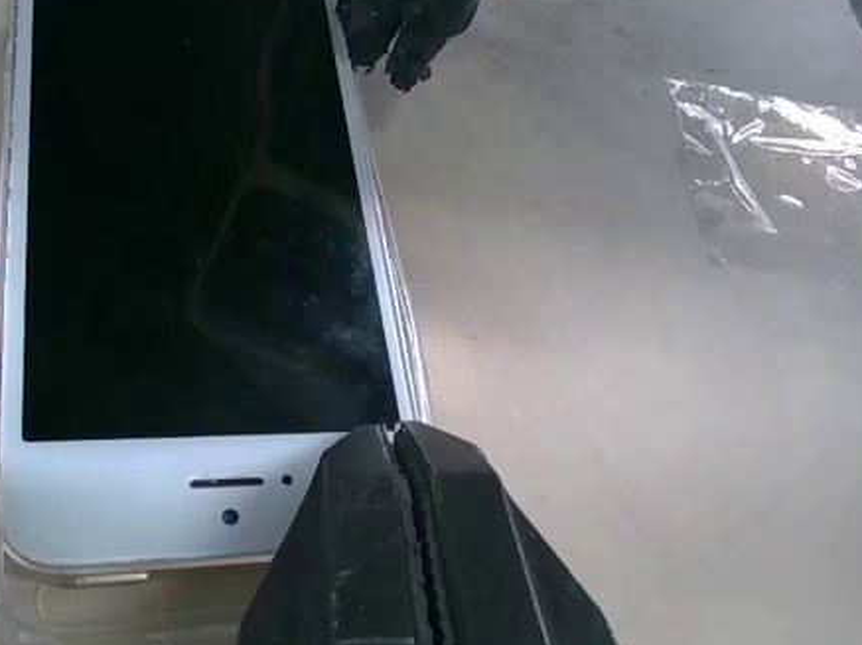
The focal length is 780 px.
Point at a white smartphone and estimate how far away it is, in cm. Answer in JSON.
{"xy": [208, 322], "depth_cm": 10.7}
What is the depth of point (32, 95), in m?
0.120
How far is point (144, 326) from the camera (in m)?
0.104
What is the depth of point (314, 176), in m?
0.127
